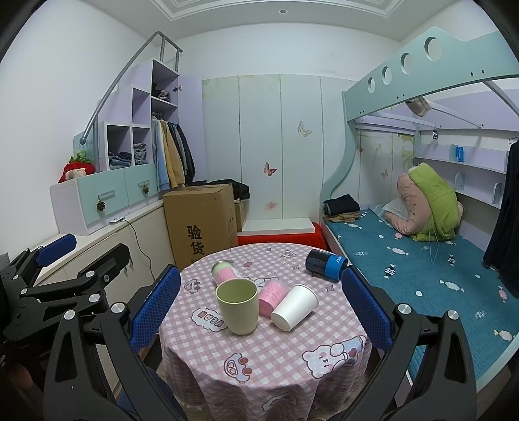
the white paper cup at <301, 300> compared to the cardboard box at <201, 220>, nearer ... The white paper cup
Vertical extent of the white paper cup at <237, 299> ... 0.104 metres
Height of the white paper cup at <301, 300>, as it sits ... 0.066 metres
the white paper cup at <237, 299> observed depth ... 0.387 metres
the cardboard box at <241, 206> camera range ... 1.740 metres
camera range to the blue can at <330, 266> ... 0.497 metres
